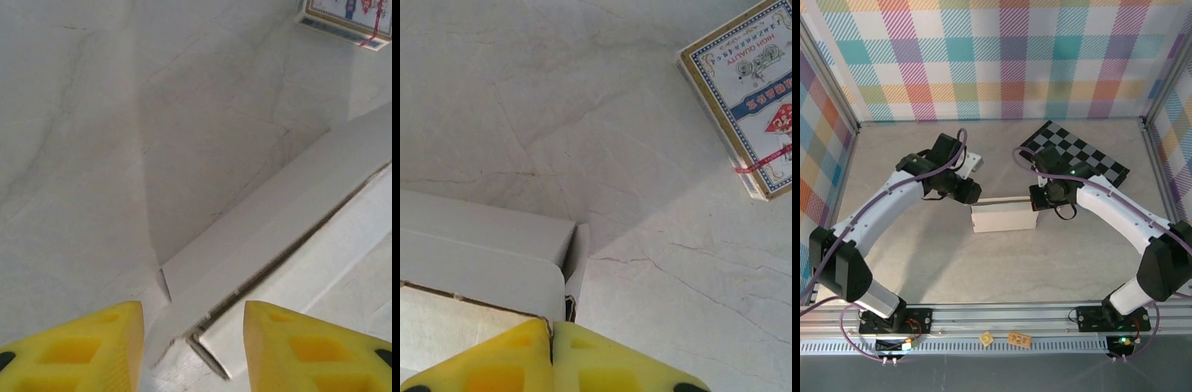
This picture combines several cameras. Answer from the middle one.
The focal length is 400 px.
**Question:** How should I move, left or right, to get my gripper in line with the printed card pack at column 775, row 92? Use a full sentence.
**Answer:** Relative to my fingers, the printed card pack at column 775, row 92 is on my right.

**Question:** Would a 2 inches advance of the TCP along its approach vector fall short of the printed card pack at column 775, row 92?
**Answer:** yes

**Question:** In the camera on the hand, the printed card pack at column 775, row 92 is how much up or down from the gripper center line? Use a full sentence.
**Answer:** In the wrist camera image, the vertical offset of the printed card pack at column 775, row 92 from the gripper's pointing line is 1.3 inches up.

